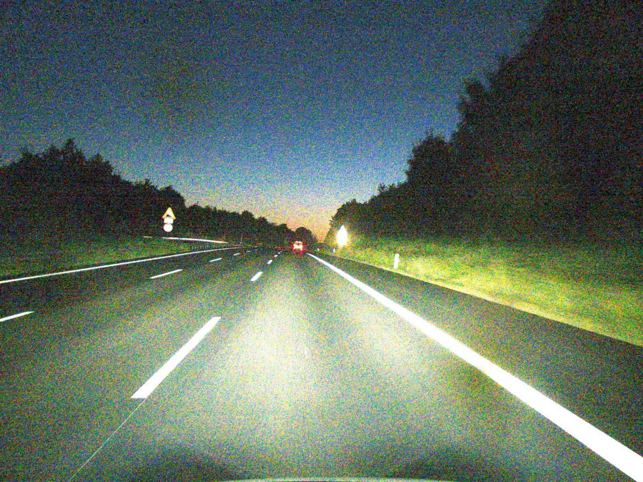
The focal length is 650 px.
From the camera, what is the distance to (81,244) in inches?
1375

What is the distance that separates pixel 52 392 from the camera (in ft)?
20.9

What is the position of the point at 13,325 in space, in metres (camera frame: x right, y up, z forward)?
(-5.20, -1.37, 10.89)

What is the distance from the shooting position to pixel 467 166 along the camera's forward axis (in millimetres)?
38117

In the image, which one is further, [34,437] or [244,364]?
[244,364]

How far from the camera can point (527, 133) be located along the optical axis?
89.0ft

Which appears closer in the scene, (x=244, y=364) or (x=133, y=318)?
(x=244, y=364)

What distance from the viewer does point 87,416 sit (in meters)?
5.53

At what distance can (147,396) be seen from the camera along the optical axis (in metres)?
6.32

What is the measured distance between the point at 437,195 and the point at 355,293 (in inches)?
1166

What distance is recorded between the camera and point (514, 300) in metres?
16.6

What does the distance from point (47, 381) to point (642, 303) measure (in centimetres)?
1037

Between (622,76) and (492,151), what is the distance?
9.23 metres

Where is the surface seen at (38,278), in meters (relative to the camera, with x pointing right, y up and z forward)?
(-9.81, -1.26, 22.36)

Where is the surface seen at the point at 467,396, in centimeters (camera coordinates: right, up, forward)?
(144, -146, 643)

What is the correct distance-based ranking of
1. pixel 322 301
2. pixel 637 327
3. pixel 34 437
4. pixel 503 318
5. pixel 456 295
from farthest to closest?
pixel 456 295 → pixel 322 301 → pixel 503 318 → pixel 637 327 → pixel 34 437

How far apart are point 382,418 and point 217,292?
43.4 ft

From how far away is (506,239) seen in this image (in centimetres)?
2871

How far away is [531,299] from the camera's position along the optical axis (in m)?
17.1

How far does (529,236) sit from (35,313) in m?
18.7

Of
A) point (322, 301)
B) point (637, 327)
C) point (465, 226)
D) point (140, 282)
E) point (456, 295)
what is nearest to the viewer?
point (637, 327)

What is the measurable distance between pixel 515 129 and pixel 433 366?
1067 inches

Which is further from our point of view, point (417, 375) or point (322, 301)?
point (322, 301)
